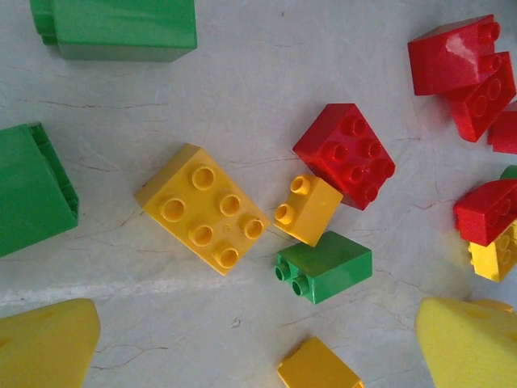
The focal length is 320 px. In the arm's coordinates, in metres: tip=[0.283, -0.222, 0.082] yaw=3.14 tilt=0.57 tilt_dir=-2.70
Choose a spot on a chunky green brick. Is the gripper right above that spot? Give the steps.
Chunky green brick: pixel (98, 30)
Spot straight below the gripper: (202, 261)
Gap right in the picture ~ -0.032 m
Gap up in the picture ~ 0.080 m
Picture right, in the arm's axes = (cos(yaw), sin(yaw)) = (cos(3.14), sin(3.14)) = (-1.000, 0.002)
Picture up, in the arm's axes = (-sin(yaw), cos(yaw)) = (-0.002, -1.000)
Move = gap right * picture right + gap up * picture up = -0.032 * (-1.000, 0.002) + 0.080 * (-0.002, -1.000) = (0.032, -0.080) m
New position = tip + move = (0.283, -0.222) + (0.032, -0.080) = (0.315, -0.302) m
Length of the move = sqrt(0.032**2 + (-0.080)**2) = 0.086 m
Lined up (within 0.02 m)? 0.086 >= 0.02, so no
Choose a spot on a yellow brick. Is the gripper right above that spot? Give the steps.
Yellow brick: pixel (191, 197)
Spot straight below the gripper: (202, 261)
Gap right in the picture ~ -0.004 m
Gap up in the picture ~ 0.028 m
Picture right, in the arm's axes = (cos(yaw), sin(yaw)) = (cos(3.14), sin(3.14)) = (-1.000, 0.002)
Picture up, in the arm's axes = (-sin(yaw), cos(yaw)) = (-0.002, -1.000)
Move = gap right * picture right + gap up * picture up = -0.004 * (-1.000, 0.002) + 0.028 * (-0.002, -1.000) = (0.004, -0.028) m
New position = tip + move = (0.283, -0.222) + (0.004, -0.028) = (0.287, -0.250) m
Length of the move = sqrt(0.004**2 + (-0.028)**2) = 0.028 m
Lined up (within 0.02 m)? 0.028 >= 0.02, so no
